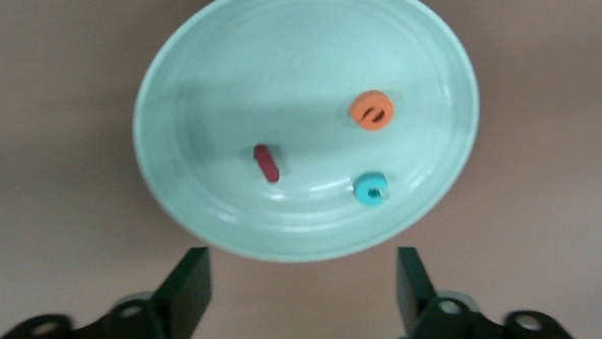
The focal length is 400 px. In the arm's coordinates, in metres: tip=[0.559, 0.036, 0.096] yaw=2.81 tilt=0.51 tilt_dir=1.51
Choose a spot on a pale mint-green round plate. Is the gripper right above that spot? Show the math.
Pale mint-green round plate: pixel (267, 67)
Spot straight below the gripper: (287, 127)
Gap right in the picture ≈ -0.008 m
Gap up in the picture ≈ 0.042 m
Picture right, in the arm's axes = (cos(yaw), sin(yaw)) = (cos(2.81), sin(2.81)) = (-0.946, 0.326)
Picture up, in the arm's axes = (-sin(yaw), cos(yaw)) = (-0.326, -0.946)
Move = gap right * picture right + gap up * picture up = -0.008 * (-0.946, 0.326) + 0.042 * (-0.326, -0.946) = (-0.006, -0.042) m
Target = tip + move = (0.559, 0.036) + (-0.006, -0.042) = (0.553, -0.006) m
Distance to move = sqrt((-0.006)^2 + (-0.042)^2) = 0.042 m
Lined up (within 0.02 m)? 0.042 >= 0.02, so no
